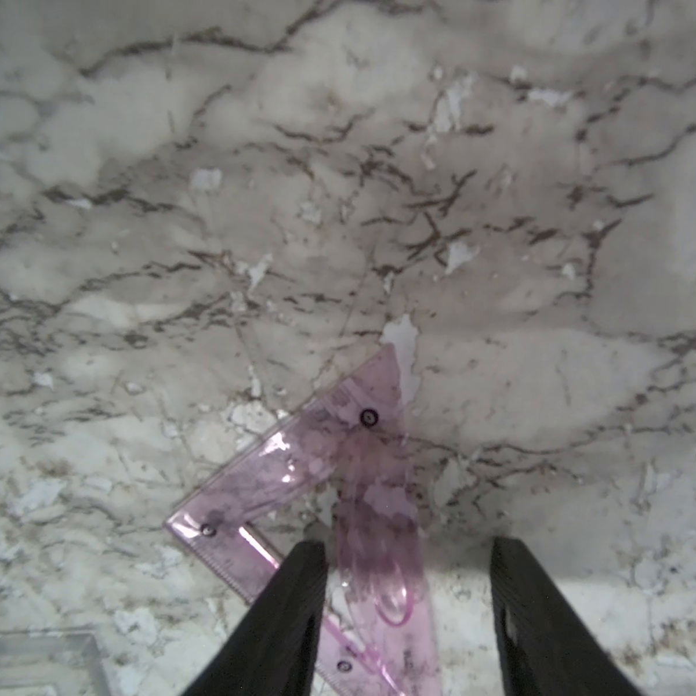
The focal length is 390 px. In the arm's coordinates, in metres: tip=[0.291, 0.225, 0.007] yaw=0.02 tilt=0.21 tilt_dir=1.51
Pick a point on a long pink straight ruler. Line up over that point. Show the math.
Long pink straight ruler: at (347, 436)
Spot straight below the gripper: (401, 562)
Offset right in the image: about -0.012 m
Offset up in the image: about 0.032 m
Image right, in the arm's axes = (cos(yaw), sin(yaw)) = (cos(0.02), sin(0.02)) = (1.000, 0.020)
Image up, in the arm's axes = (-sin(yaw), cos(yaw)) = (-0.020, 1.000)
Move = offset right * image right + offset up * image up = -0.012 * (1.000, 0.020) + 0.032 * (-0.020, 1.000) = (-0.013, 0.032) m
Goal = tip + move = (0.291, 0.225) + (-0.013, 0.032) = (0.278, 0.257) m
Length of the move = sqrt((-0.013)^2 + 0.032^2) = 0.035 m
Lined up before the move (within 0.02 m)? 0.035 >= 0.02, so no
